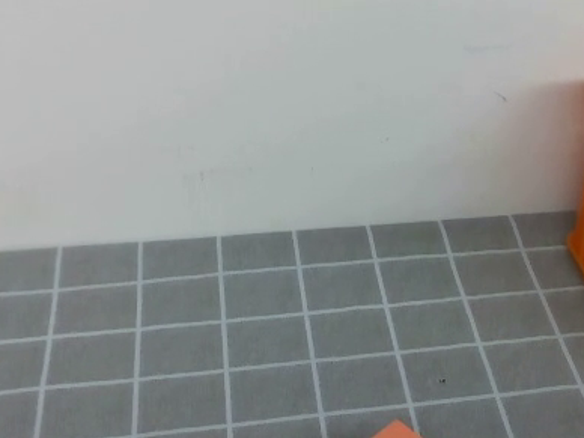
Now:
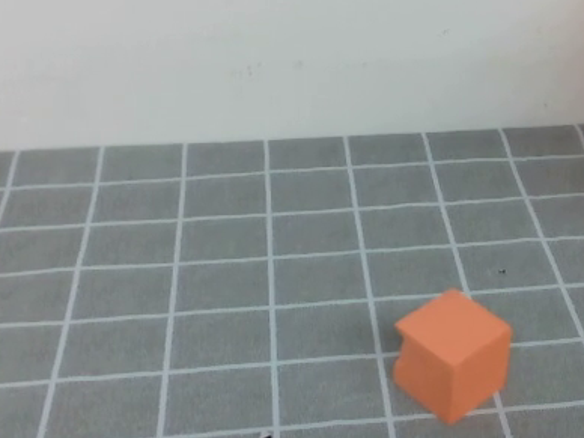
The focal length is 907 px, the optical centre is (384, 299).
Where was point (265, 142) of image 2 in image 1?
[218, 238]
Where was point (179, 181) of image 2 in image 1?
[136, 285]
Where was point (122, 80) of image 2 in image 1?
[78, 188]
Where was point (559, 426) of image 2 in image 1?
out of view
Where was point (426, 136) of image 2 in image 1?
[370, 229]
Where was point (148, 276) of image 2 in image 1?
[109, 394]
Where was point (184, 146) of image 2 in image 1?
[139, 245]
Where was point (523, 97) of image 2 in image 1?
[460, 192]
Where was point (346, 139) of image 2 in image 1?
[295, 234]
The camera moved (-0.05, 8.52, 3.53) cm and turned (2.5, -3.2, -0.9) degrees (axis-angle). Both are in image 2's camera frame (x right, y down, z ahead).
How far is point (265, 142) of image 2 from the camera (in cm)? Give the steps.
Same point in image 1: (218, 238)
Lens distortion: small
Without the rotation = (218, 238) rotated by (-2.5, 3.2, 0.9) degrees = (271, 276)
Shift in y = 276 − 142 = 134 px
Pixels from centre = 276 − 299 = -23 px
Depth = (focal length × move down − pixels from centre × move ahead) / shift = (907 × 8.52 − (-23) × 3.53) / 134 = (7727.64 − (-81.19)) / 134 = 7808.83 / 134 = 58.3 cm
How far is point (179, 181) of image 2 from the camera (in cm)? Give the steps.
Same point in image 1: (136, 285)
Lens distortion: small
Without the rotation = (136, 285) rotated by (-2.5, 3.2, 0.9) degrees = (190, 321)
Shift in y = 321 − 181 = 140 px
Pixels from centre = 321 − 299 = 22 px
Depth = (focal length × move down − pixels from centre × move ahead) / shift = (907 × 8.52 − 22 × 3.53) / 140 = (7727.64 − 77.66) / 140 = 7649.98 / 140 = 54.6 cm
